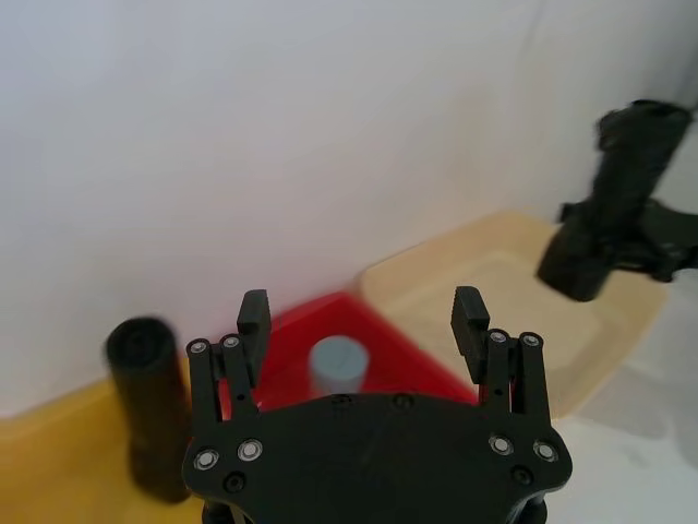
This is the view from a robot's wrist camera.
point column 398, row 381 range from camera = 44 cm
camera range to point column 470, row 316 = 16 cm
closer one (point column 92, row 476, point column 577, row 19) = point column 92, row 476
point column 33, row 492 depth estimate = 32 cm
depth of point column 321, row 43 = 32 cm
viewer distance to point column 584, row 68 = 61 cm
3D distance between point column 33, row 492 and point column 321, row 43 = 40 cm
